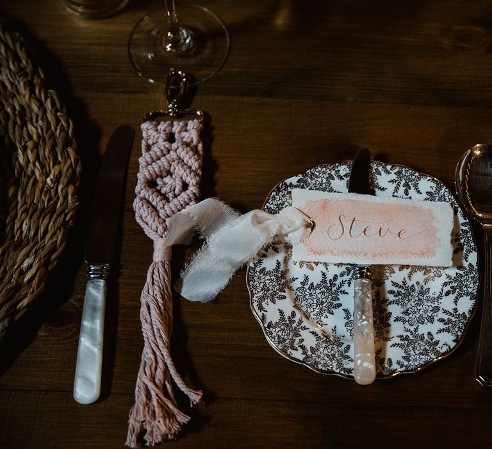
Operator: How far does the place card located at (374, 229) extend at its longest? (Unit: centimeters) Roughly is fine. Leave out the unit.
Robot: 11
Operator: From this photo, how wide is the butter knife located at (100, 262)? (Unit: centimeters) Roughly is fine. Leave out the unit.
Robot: 2
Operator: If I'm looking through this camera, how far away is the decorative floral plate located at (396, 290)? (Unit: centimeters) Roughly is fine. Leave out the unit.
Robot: 49
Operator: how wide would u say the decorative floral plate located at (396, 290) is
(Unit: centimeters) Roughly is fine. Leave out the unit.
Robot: 16
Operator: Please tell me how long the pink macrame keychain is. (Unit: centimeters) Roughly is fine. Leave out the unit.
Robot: 26
